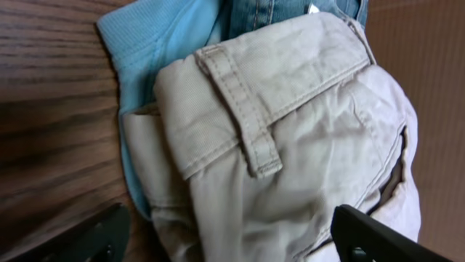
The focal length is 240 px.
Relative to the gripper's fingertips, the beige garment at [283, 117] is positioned 0.022 m to the right, 0.036 m up and 0.018 m forward.
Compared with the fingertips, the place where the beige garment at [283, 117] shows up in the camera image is higher.
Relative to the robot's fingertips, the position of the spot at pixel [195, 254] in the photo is lower.
